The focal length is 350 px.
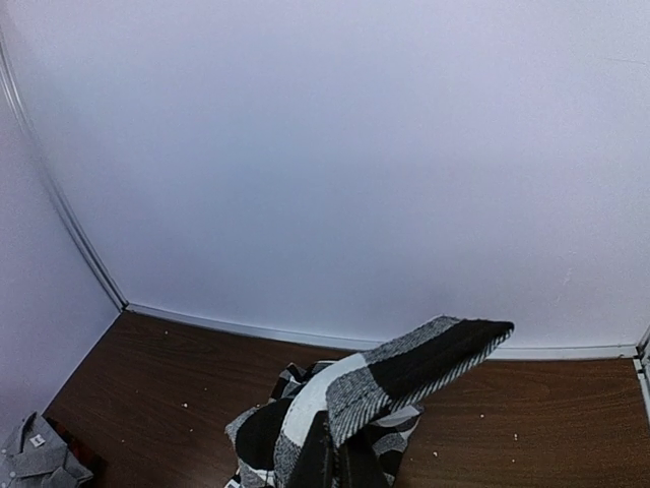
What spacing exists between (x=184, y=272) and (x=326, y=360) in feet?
1.061

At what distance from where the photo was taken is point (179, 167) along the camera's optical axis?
486 mm

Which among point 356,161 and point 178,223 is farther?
point 178,223

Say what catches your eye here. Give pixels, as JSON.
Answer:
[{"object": "grey shirt", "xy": [36, 459]}]

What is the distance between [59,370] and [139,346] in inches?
9.28

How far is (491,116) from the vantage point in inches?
12.71

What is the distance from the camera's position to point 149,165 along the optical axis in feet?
1.649

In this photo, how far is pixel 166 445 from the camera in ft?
1.473

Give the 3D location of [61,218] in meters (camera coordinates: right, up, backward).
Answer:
(-0.643, 0.057, -0.650)

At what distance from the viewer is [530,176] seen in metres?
0.344

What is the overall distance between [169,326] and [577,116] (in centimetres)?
81.4

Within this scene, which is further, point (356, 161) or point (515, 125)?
point (356, 161)

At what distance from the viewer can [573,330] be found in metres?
0.445

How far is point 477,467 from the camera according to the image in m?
0.349

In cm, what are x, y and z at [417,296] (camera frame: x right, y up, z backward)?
(13.0, -8.0, -49.6)

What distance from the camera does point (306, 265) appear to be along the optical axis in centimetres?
52.6

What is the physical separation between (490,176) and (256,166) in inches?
11.62

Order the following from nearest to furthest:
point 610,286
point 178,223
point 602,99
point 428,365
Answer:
point 428,365, point 602,99, point 610,286, point 178,223
